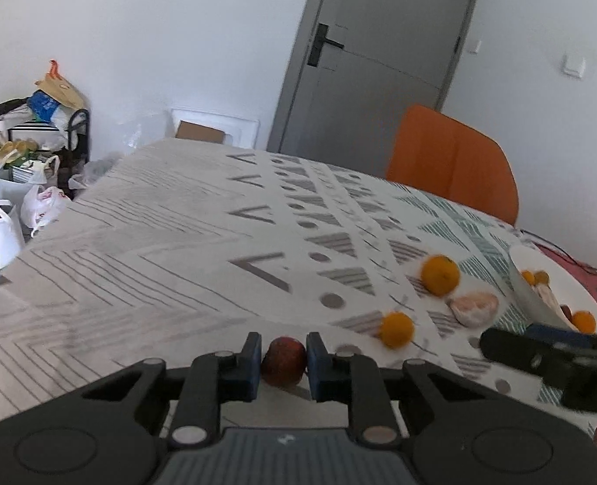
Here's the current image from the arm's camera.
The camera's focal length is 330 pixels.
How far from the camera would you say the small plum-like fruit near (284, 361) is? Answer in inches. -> 4.8 inches
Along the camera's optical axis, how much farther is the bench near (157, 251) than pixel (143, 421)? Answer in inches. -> 6.1 inches
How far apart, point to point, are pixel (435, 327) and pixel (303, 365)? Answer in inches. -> 6.2 inches
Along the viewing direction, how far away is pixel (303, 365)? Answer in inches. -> 4.9 inches
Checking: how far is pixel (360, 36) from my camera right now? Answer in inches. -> 54.5 inches
